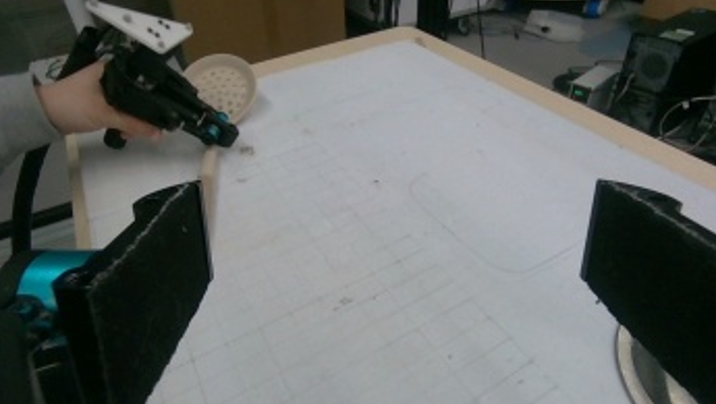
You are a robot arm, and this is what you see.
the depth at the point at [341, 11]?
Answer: 205.6 cm
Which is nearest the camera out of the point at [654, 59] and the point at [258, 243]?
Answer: the point at [258, 243]
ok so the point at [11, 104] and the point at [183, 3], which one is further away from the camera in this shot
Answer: the point at [183, 3]
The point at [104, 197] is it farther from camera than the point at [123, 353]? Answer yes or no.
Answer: yes
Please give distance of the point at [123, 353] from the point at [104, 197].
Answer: 44.1 cm
